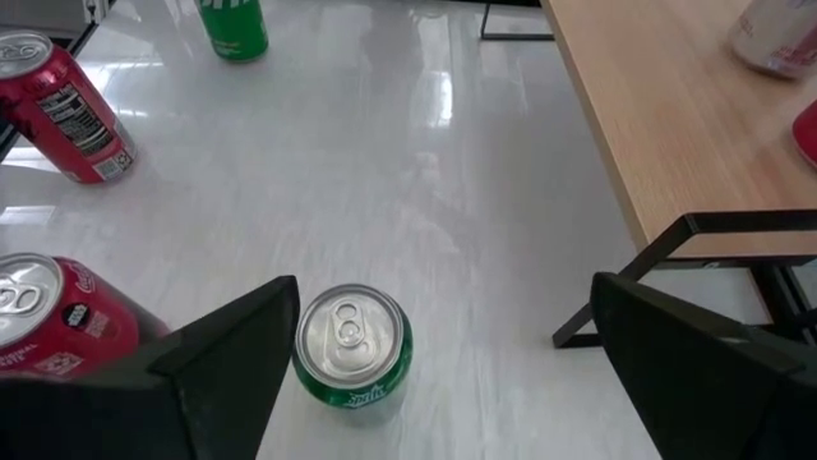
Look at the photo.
Were the wrist camera rolled upside down about its lens axis, would the red can @ (55, 107) show up to the left or right of the silver can @ (772, 36)?
right
In the camera's view, would moving the gripper a little to the left bring it sideways nearer to the red-sided can @ (72, 323)?
yes
If the silver can @ (772, 36) and the red-sided can @ (72, 323) exchange spots in this image, where does the red-sided can @ (72, 323) sit relative to the silver can @ (772, 36), left or right?
right
Adding atmospheric haze in post, where far objects fade toward gray, which of the red can @ (55, 107) or the red-sided can @ (72, 323) would keep more of its original color?
the red-sided can
